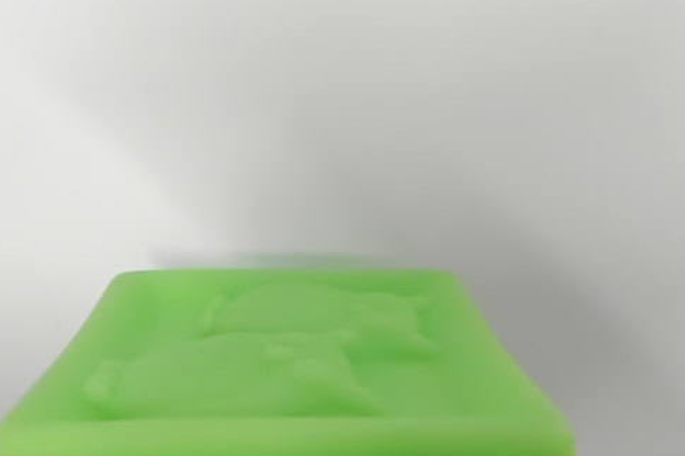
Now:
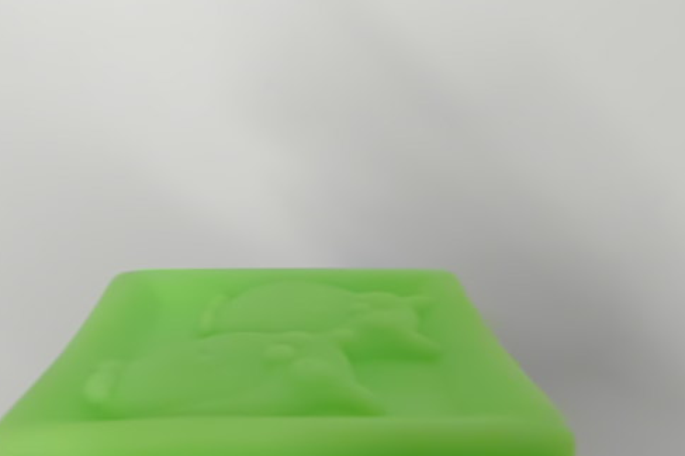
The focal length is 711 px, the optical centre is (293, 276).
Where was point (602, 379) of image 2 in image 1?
out of view
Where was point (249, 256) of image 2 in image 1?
out of view
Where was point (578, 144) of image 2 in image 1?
out of view
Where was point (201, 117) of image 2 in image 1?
out of view
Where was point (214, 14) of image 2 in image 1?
out of view
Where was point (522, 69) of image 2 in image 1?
out of view
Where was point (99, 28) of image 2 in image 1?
out of view
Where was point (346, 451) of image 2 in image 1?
moved
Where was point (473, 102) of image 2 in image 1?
out of view
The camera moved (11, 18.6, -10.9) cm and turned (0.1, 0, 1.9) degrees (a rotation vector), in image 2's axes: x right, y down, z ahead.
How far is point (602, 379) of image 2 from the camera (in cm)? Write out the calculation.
In image 1: out of view, so can't triangulate
Depth ≈ 30.4 cm
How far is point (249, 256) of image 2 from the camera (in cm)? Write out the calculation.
In image 1: out of view, so can't triangulate
Depth ≈ 28.9 cm
